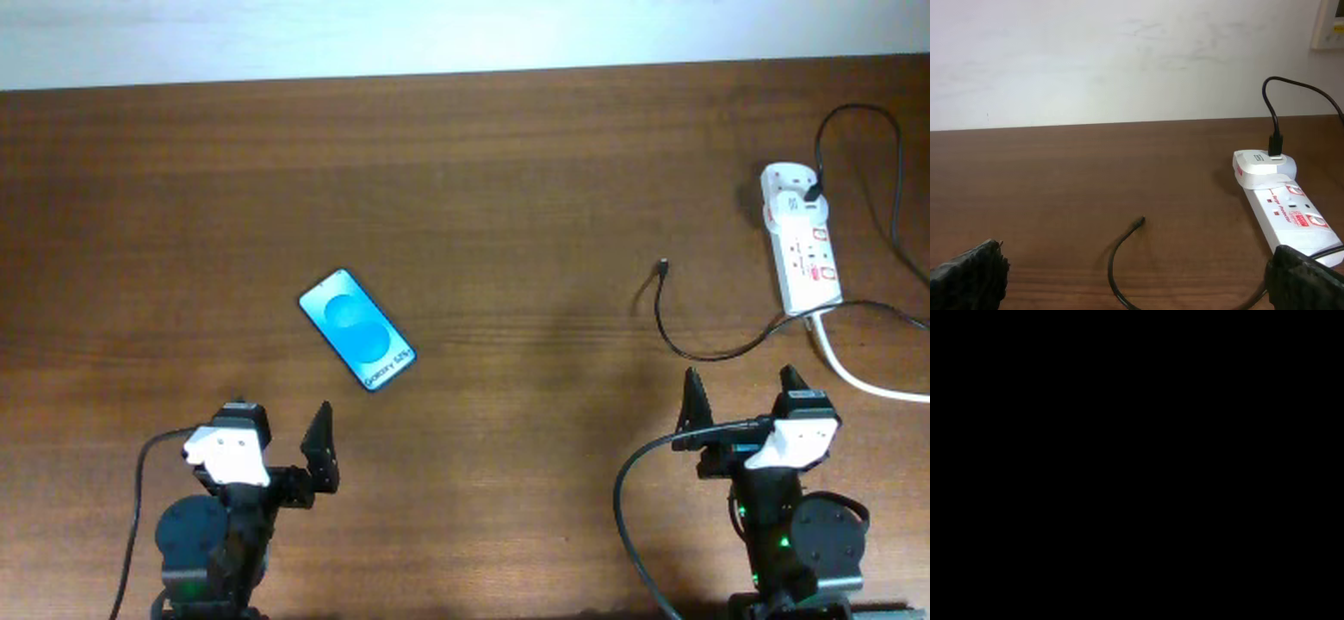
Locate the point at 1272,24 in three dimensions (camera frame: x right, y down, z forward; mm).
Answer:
(257, -247, 523)

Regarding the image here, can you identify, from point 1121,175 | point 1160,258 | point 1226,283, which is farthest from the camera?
point 1121,175

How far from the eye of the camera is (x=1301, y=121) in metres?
0.583

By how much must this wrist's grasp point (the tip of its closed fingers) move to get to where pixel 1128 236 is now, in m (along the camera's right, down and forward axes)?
(-0.010, 0.062, 0.237)

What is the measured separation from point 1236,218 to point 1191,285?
0.377 feet

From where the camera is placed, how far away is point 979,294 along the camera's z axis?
0.082m

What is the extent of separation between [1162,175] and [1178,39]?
0.911ft

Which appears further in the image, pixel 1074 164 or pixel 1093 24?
pixel 1093 24

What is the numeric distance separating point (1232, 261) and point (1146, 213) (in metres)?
0.120

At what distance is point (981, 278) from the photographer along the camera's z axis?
8.2cm

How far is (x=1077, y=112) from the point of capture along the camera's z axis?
621 mm

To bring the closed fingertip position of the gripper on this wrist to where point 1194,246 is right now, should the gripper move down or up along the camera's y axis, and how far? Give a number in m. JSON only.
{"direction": "down", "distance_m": 0.068}

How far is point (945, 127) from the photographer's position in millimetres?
647

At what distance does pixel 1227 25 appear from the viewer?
525 millimetres

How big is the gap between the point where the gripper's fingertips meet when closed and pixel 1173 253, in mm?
228

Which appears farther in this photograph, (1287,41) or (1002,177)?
(1287,41)

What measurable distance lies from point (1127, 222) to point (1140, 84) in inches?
13.02

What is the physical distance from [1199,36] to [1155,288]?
18.04 inches

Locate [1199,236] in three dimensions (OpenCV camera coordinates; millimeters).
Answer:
(73, 95, 326)

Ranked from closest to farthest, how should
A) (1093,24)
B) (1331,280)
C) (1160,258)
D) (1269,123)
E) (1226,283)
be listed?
(1331,280), (1226,283), (1160,258), (1093,24), (1269,123)

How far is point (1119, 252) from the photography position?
1.027 ft

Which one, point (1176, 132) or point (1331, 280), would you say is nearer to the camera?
point (1331, 280)

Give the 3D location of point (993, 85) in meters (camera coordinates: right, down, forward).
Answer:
(-0.305, -0.148, 0.594)

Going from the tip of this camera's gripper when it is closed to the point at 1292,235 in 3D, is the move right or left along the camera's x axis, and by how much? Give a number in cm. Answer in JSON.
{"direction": "right", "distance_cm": 16.0}

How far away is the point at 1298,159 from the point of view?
0.458 meters

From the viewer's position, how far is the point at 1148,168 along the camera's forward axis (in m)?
0.459

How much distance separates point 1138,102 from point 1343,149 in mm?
391
